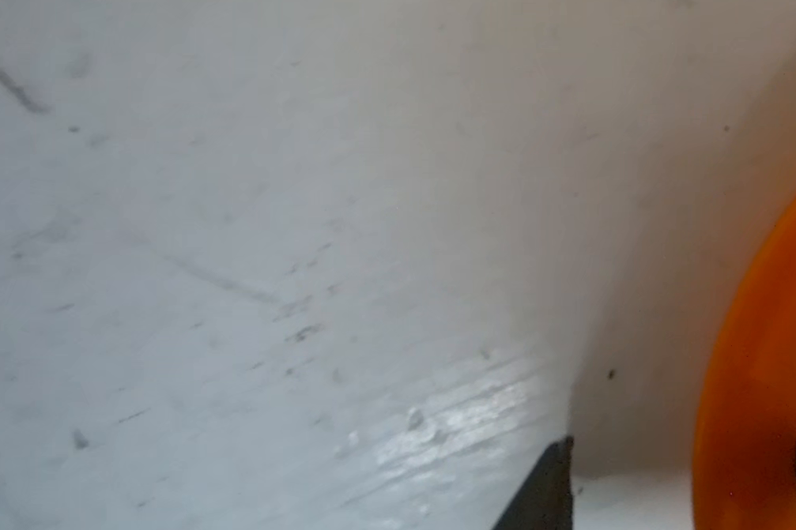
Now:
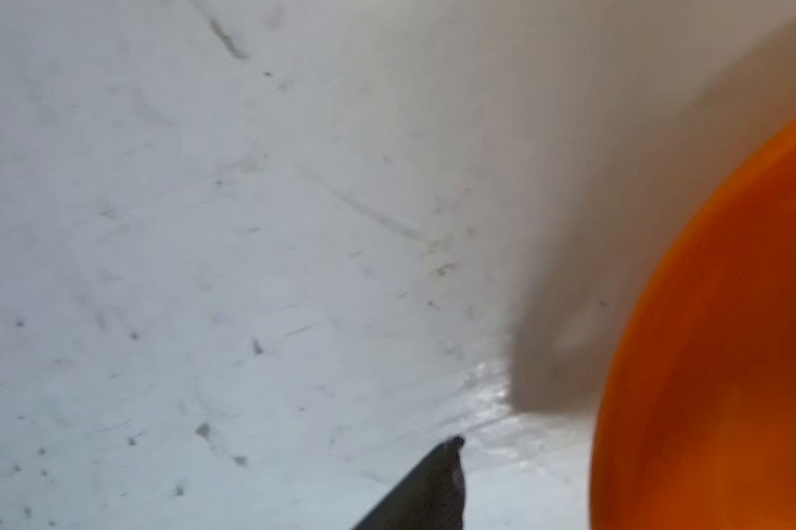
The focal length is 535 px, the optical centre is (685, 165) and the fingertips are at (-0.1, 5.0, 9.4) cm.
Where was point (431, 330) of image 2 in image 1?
[294, 400]
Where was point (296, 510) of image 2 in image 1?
out of view
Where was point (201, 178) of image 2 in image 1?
out of view
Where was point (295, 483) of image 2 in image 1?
out of view
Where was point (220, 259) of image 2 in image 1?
[26, 343]
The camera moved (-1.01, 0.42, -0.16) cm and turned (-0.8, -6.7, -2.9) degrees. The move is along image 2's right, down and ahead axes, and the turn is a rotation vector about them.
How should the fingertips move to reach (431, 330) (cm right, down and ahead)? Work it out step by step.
Same point in image 1: (294, 400)
Lens distortion: small
With the camera's turn undone = (294, 400) rotated by (0.8, 6.7, 2.9) degrees = (375, 357)
Shift in x = 375 - 431 = -56 px
Pixels from centre = 375 - 685 = -310 px
Depth = (focal length × move right - pixels from centre × move ahead) / shift = (535 × (-1.01) - (-310) × (-0.16)) / (-56) = (-540.35 - 49.6) / (-56) = -589.95 / (-56) = 10.5 cm
Right of the camera = (x - centre x) × depth / focal length = (431 - 685) × 10.5 / 535 = -5.0 cm
Down from the camera = (y - centre y) × depth / focal length = (330 - 165) × 10.5 / 535 = 3.2 cm
From the fingertips = (right, down, depth) - fingertips = (-5.0, 3.2, 10.5) - (-0.1, 5.0, 9.4) = (-4.9, -1.8, 1.1) cm
If I closed now, would that point be between the fingertips? no
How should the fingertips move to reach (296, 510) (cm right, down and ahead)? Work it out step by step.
Same point in image 1: out of view, so can't triangulate
Depth by eye ≈ 11.4 cm
Right of the camera ≈ -8.3 cm
Down from the camera ≈ 6.9 cm
From the fingertips = (right, down, depth) - fingertips = (-8.3, 6.9, 11.4) - (-0.1, 5.0, 9.4) = (-8.2, 1.9, 2.0) cm
If I closed now, would that point be between the fingertips? no
